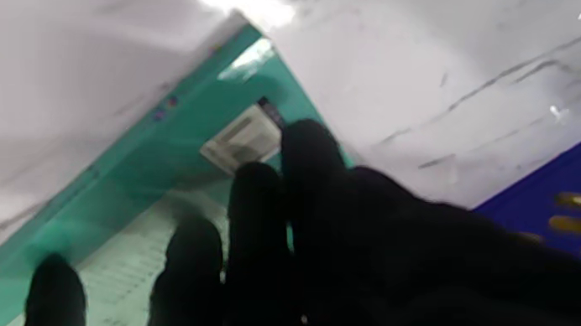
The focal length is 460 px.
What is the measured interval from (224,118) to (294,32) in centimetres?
3.6

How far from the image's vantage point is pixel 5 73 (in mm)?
92

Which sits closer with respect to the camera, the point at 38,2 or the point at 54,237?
the point at 38,2

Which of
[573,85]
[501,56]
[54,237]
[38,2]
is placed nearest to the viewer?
[38,2]

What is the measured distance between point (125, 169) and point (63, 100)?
28 mm

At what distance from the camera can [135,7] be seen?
10.5 cm

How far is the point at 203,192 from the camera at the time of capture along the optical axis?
14.1 centimetres

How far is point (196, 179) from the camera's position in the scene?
0.137 meters

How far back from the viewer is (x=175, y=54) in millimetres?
122

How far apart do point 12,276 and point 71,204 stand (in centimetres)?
3.1

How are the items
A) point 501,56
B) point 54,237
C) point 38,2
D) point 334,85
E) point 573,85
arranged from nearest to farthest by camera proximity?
point 38,2
point 54,237
point 334,85
point 501,56
point 573,85

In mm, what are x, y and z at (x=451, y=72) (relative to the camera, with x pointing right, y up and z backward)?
(71, 41, -233)

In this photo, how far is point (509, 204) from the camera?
41.2cm

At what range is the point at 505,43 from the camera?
9.74 inches

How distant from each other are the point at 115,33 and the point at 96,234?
0.198 ft

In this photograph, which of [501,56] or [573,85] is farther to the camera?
[573,85]

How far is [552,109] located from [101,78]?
13.32 inches

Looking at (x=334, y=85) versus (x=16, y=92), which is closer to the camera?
(x=16, y=92)

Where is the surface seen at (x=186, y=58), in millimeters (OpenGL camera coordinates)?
(-29, 29, -125)

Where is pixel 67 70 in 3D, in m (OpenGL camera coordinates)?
(-0.053, 0.023, -0.102)

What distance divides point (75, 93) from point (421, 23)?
0.447 feet

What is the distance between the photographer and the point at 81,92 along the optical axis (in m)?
0.109

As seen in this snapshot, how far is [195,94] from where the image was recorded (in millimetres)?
126
